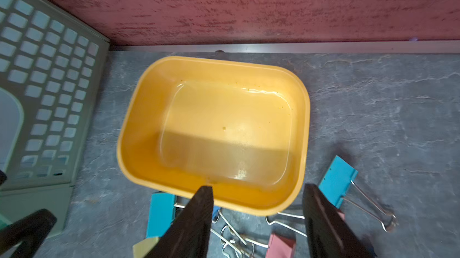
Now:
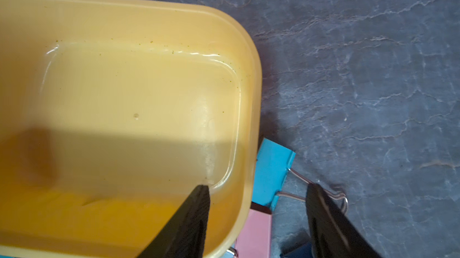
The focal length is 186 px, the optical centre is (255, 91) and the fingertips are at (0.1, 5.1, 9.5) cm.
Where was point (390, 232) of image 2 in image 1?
[441, 252]
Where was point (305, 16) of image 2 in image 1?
[365, 77]
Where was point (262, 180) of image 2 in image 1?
[331, 185]
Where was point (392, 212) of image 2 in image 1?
[441, 234]
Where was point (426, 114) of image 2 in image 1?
out of view
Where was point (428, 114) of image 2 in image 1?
out of view
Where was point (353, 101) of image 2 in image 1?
[404, 142]
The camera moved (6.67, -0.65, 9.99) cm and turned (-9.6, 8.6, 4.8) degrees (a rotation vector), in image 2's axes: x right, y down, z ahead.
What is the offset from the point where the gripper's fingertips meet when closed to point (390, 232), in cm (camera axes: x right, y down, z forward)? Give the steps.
Same point in image 1: (441, 252)
Lens distortion: small
Corrected for the turn = (441, 252) rotated by (9.6, -8.6, -4.8) degrees = (386, 178)
Disparity in y = 178 − 232 = -54 px
Pixels from centre = 178 − 91 = 87 px
Depth = (focal length × move down − pixels from centre × move ahead) / disparity = (186 × (-0.65) − 87 × 9.99) / (-54) = (-120.9 − 869.13) / (-54) = -990.03 / (-54) = 18.3 cm
Right of the camera ≈ 13.4 cm
Down from the camera ≈ 13.0 cm
From the fingertips = (right, down, depth) − fingertips = (13.4, 13.0, 18.3) − (0.1, 5.1, 9.5) = (13.3, 7.9, 8.8) cm
Between the fingers? no
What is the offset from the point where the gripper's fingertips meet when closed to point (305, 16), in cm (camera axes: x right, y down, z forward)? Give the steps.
Same point in image 1: (365, 77)
Lens distortion: small
Corrected for the turn = (365, 77) rotated by (9.6, -8.6, -4.8) degrees = (330, 39)
Disparity in x = 330 − 305 = 25 px
Pixels from centre = 330 − 255 = 75 px
Depth = (focal length × move right − pixels from centre × move ahead) / disparity = (186 × 6.67 − 75 × 9.99) / 25 = (1240.62 − 749.25) / 25 = 491.37 / 25 = 19.7 cm
Right of the camera ≈ 5.4 cm
Down from the camera ≈ -7.4 cm
From the fingertips = (right, down, depth) − fingertips = (5.4, -7.4, 19.7) − (0.1, 5.1, 9.5) = (5.3, -12.5, 10.2) cm
Between the fingers? no
